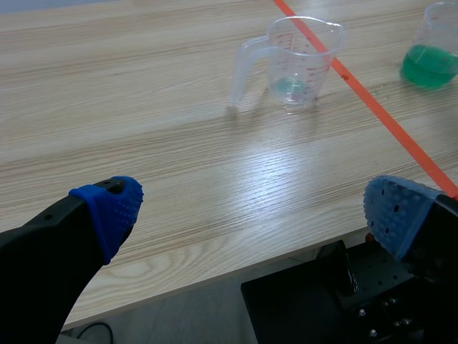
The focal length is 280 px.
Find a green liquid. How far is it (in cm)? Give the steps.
Position in the image: (430, 67)
Endpoints: (424, 86), (437, 47)
Span in the image = sqrt((437 - 424)**2 + (86 - 47)**2) = 41 px
Actual span ~ 5.5 cm
Depth = focal length * actual span / span in the image = 280 * 5.5 / 41 = 37.6 cm
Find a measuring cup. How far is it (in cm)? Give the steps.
Position in the image: (299, 64)
Endpoints: (285, 103), (288, 17)
Span in the image = sqrt((288 - 285)**2 + (103 - 17)**2) = 86 px
Actual span ~ 11.1 cm
Depth = focal length * actual span / span in the image = 280 * 11.1 / 86 = 36.1 cm
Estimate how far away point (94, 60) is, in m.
0.449
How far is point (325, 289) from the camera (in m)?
0.466
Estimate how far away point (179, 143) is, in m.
0.352
